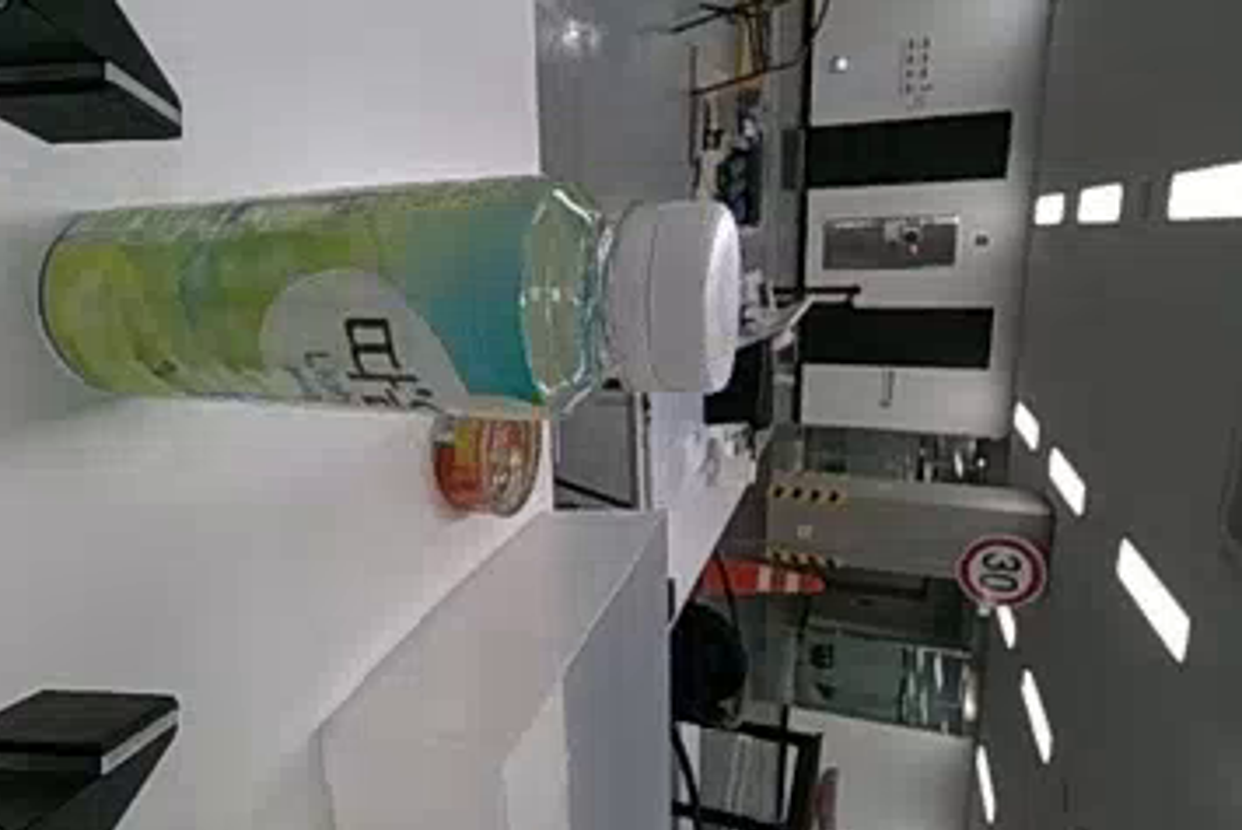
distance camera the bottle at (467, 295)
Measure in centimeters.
Around 15.3 centimeters
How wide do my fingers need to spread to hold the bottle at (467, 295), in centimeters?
Around 4.8 centimeters
